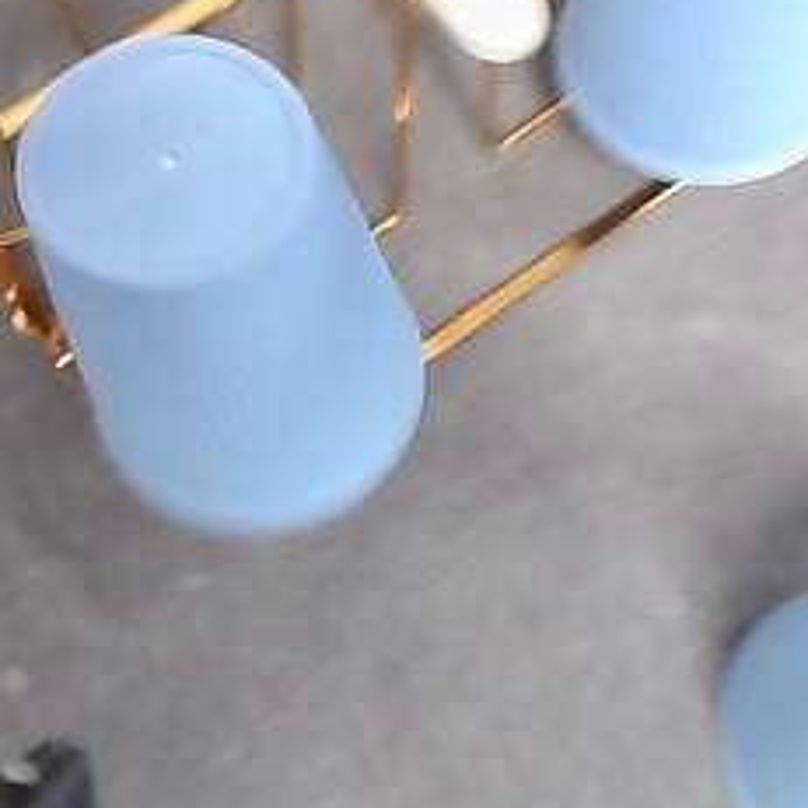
The outer cup @ (x=232, y=309) is how far from the camera, in cm? Answer in JSON.

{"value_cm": 30.9}

Looking at the outer cup @ (x=232, y=309), how wide is it, in cm? Answer in JSON.

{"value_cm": 6.3}

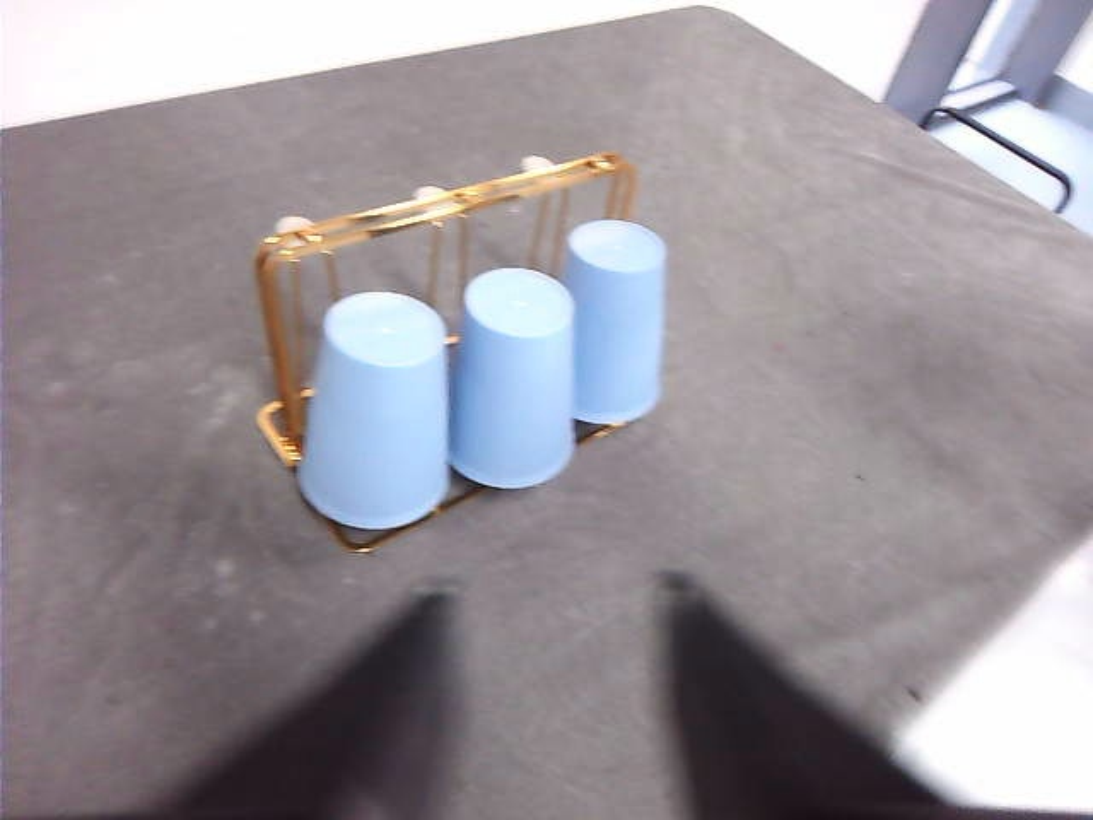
The outer cup @ (x=373, y=468) is how far from the camera, in cm? Answer in JSON.

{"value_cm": 39.0}

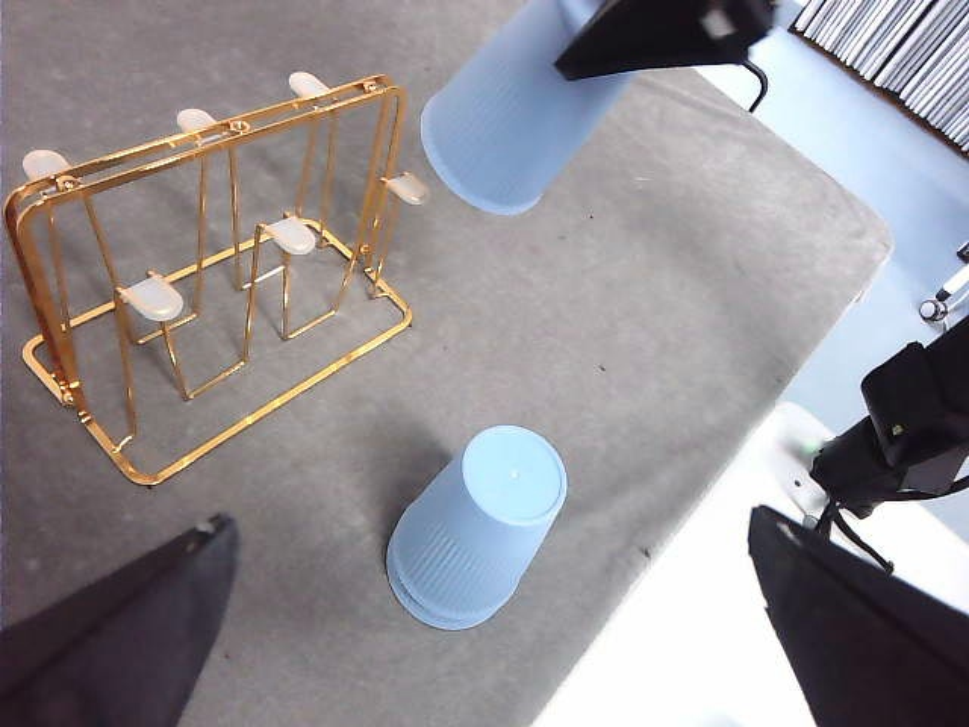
The outer cup @ (x=465, y=541) is how far from the camera, in cm? Answer in JSON.

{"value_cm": 35.2}

